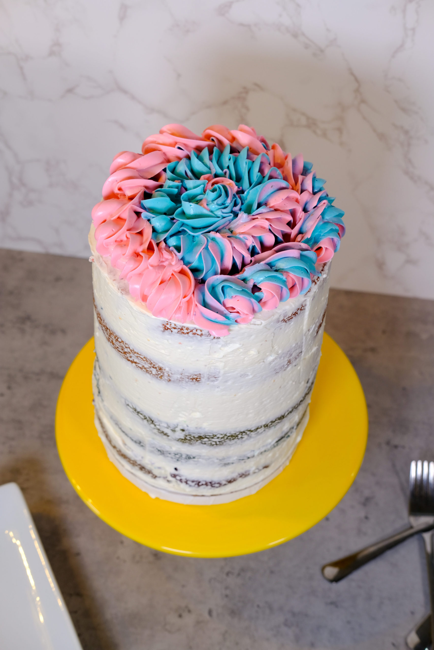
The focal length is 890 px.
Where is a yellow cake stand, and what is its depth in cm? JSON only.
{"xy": [240, 516], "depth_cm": 68.1}
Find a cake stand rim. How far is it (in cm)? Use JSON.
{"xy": [188, 509], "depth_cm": 68.4}
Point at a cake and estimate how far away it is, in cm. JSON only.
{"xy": [208, 309], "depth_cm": 55.9}
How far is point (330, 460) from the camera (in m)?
0.718
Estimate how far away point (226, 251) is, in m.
0.572
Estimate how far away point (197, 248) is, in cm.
57.0
